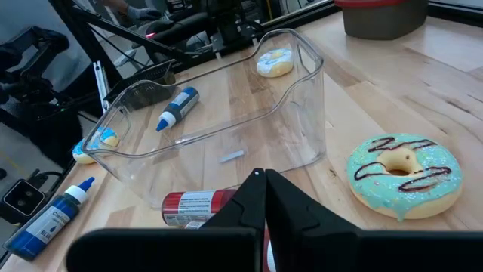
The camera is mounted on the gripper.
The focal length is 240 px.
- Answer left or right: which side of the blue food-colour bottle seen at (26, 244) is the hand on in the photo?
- right
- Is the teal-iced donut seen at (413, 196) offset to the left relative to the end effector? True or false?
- false
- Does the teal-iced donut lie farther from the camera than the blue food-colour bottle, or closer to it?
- closer
